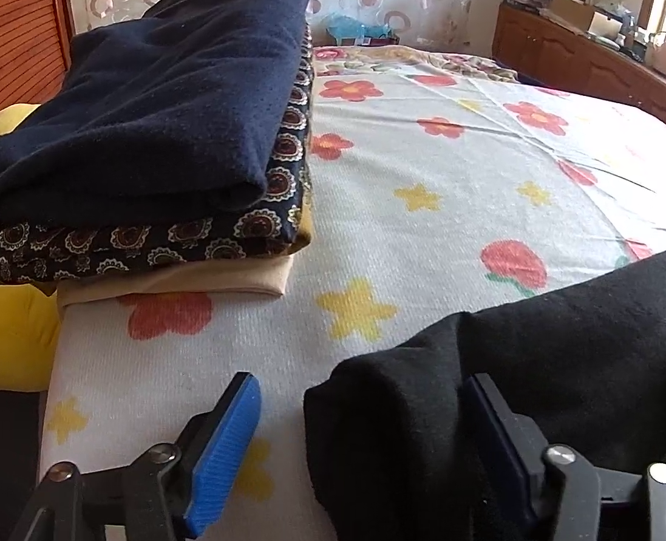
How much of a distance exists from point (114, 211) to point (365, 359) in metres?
0.096

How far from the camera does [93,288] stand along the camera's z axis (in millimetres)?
142

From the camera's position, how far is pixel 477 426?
0.090 metres

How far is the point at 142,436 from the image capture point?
11.0 centimetres

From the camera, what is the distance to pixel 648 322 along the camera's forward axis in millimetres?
108

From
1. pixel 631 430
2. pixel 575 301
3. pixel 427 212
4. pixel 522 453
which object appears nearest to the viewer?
pixel 522 453

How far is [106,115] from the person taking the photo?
0.113 metres

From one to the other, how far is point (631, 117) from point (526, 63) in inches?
67.05

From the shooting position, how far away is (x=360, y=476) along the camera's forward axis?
0.093 meters

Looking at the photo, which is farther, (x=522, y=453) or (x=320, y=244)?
(x=320, y=244)

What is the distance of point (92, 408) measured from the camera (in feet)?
0.376

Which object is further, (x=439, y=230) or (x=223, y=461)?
(x=439, y=230)

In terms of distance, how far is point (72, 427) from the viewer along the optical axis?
0.355 feet

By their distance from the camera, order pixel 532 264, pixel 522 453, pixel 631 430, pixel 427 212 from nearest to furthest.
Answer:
pixel 522 453
pixel 631 430
pixel 532 264
pixel 427 212

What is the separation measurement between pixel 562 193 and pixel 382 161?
118 millimetres

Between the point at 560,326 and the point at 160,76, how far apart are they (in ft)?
0.607

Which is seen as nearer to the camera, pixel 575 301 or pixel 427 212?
pixel 575 301

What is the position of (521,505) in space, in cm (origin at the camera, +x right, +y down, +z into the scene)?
(3.7, 4.6, 5.7)

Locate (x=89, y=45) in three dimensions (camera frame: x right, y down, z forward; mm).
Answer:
(-156, -143, 169)

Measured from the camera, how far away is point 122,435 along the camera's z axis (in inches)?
4.29

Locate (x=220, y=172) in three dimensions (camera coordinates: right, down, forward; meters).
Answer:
(-0.033, -0.028, 0.103)

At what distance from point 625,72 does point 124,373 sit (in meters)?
1.785

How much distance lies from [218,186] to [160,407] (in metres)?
0.078
